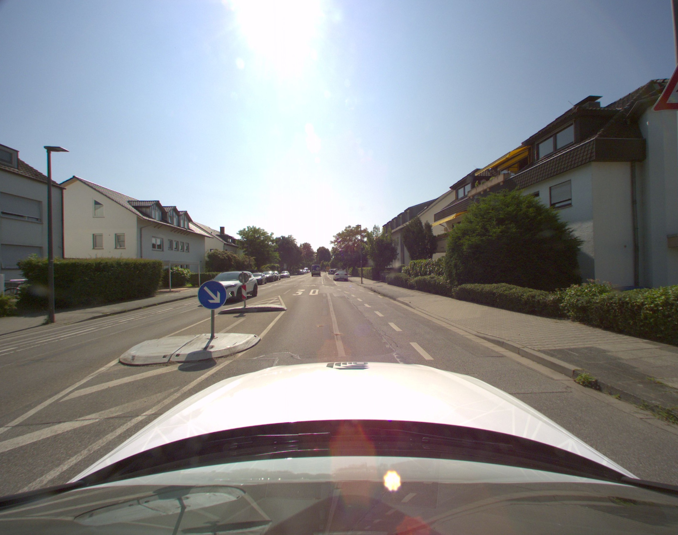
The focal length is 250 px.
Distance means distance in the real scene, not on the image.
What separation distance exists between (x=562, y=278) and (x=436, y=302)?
4.55m

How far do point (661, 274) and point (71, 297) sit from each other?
2514 cm

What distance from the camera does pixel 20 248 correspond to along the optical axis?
599 inches

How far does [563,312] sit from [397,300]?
6.46m

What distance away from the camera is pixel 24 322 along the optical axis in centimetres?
927

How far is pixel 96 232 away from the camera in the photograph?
24.2 m

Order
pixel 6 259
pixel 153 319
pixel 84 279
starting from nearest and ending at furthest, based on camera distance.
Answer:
pixel 153 319
pixel 84 279
pixel 6 259

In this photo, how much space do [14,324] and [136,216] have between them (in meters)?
18.5

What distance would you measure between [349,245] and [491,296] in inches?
1941

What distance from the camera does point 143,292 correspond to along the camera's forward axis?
53.5ft

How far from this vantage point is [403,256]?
34056 mm

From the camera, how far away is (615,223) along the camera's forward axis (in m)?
10.7

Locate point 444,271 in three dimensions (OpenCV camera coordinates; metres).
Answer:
(4.92, 0.26, 12.40)

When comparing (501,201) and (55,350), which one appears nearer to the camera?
(55,350)

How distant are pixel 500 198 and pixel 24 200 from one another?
2642 cm

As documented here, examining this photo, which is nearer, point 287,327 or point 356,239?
point 287,327

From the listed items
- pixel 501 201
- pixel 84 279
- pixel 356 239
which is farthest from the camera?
pixel 356 239

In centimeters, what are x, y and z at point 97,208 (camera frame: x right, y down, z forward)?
(-2371, -542, 2441)

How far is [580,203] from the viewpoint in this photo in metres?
11.1

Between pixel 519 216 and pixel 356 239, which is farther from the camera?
pixel 356 239

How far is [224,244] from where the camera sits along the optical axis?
4523 centimetres

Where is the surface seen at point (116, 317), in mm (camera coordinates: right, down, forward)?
(-9594, 2153, 10693)

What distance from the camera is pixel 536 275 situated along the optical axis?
9450 mm
